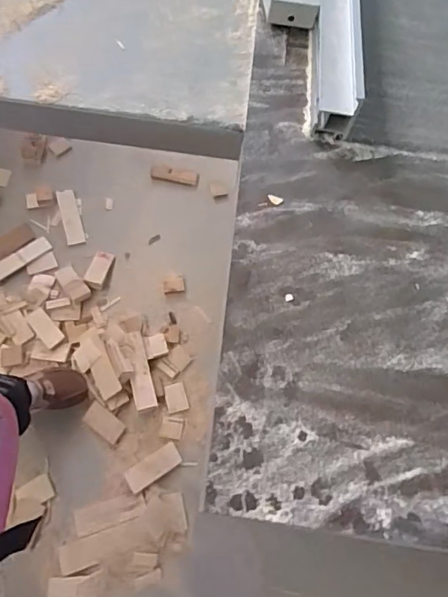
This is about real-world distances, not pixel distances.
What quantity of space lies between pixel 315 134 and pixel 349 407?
346 millimetres

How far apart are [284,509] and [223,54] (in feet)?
1.916

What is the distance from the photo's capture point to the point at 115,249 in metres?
1.391

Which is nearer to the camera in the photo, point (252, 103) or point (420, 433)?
point (420, 433)

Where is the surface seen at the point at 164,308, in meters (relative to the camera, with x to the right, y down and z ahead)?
(-0.159, 0.017, 1.364)

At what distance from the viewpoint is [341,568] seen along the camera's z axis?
117.3cm

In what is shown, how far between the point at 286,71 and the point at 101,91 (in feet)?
0.881

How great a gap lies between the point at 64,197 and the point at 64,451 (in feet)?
2.164

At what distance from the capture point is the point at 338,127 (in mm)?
661

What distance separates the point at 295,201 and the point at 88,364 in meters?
0.814

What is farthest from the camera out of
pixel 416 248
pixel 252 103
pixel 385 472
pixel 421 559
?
pixel 421 559

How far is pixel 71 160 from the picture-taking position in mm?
1452

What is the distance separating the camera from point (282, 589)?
3.887 feet

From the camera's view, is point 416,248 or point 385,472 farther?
point 416,248

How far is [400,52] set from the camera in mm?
739

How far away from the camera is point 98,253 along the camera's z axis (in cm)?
137.3

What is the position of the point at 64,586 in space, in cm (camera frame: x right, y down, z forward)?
(-32.5, 56.4, 112.3)

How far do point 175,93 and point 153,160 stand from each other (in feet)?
2.710

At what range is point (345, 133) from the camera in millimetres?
668

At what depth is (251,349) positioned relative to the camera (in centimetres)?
55.7

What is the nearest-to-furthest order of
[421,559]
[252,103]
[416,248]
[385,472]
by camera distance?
[385,472] < [416,248] < [252,103] < [421,559]

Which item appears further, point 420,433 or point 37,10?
point 37,10

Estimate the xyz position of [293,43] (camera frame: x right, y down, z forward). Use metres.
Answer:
(0.106, -0.390, 0.732)
